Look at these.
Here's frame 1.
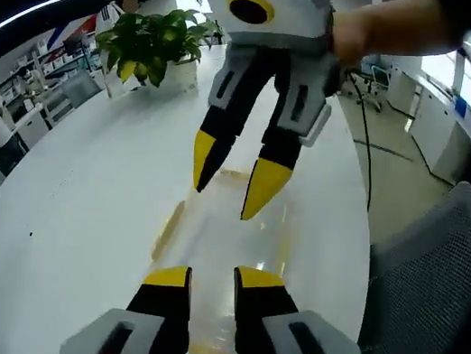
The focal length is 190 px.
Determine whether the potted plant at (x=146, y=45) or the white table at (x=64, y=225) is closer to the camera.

the white table

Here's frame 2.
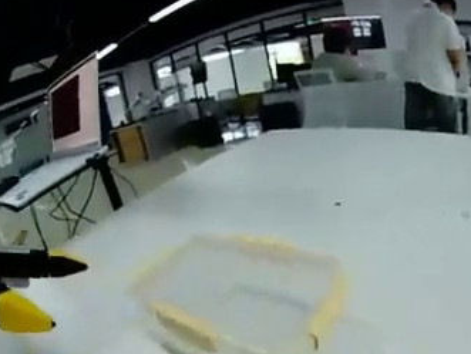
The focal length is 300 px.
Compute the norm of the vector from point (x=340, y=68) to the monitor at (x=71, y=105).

about 2.156 m

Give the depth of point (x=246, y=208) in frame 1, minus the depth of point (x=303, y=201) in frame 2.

-0.383 m

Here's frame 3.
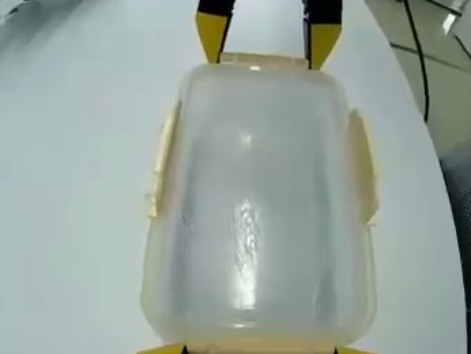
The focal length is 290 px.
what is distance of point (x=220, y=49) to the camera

about 0.183 m

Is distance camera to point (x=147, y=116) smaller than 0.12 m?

no

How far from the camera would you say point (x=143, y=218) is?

about 0.212 m

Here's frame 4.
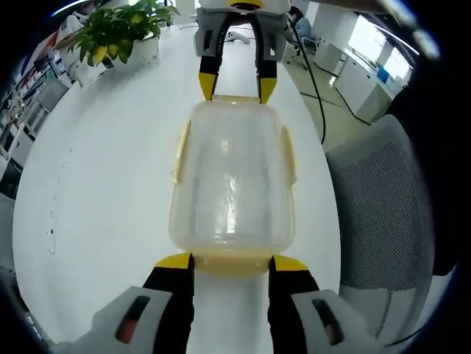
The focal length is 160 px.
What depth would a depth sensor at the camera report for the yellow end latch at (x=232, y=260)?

about 0.106 m

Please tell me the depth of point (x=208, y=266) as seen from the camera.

about 0.106 m

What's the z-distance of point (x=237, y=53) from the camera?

about 0.441 m

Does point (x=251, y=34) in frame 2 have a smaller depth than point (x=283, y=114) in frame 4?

no

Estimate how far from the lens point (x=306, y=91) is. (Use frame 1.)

about 0.112 m

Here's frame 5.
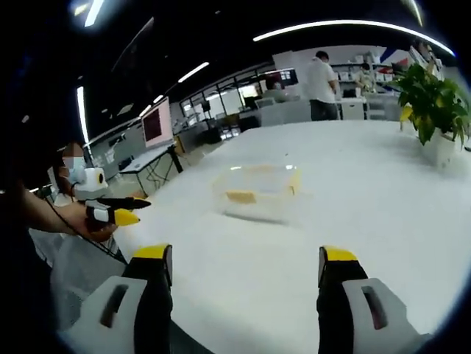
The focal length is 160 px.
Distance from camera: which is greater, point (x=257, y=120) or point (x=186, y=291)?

point (x=257, y=120)

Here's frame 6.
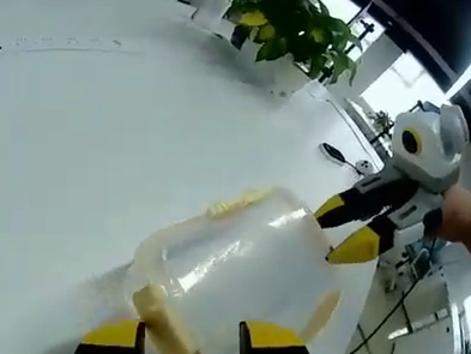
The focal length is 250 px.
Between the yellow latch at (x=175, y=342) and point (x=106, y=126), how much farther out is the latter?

about 0.144 m

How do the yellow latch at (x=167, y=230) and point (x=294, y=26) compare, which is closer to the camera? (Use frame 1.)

point (x=294, y=26)

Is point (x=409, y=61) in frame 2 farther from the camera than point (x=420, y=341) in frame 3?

yes

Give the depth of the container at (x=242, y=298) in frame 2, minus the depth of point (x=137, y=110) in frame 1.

-0.216 m

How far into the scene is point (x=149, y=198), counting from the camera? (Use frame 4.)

about 0.210 m

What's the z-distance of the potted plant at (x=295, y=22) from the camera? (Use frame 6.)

about 0.502 m

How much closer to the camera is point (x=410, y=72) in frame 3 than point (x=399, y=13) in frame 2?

2.398 m

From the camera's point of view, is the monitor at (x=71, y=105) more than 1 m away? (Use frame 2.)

no

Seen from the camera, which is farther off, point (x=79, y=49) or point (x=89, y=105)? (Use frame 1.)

point (x=79, y=49)

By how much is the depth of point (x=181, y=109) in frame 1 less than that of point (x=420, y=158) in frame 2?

0.123 m

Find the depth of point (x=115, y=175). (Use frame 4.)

about 0.218 m

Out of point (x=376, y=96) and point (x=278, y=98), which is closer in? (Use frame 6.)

point (x=278, y=98)

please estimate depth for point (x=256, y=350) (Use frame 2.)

about 0.164 m

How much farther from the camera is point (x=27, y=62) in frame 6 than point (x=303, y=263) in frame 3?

0.059 m

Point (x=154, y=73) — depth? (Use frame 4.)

about 0.355 m

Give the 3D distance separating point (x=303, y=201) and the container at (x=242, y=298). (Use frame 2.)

about 0.249 m

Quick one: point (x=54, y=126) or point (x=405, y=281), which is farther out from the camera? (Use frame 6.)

point (x=405, y=281)

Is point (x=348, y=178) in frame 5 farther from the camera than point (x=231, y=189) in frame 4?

yes

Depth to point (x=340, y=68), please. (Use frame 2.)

about 2.305 m

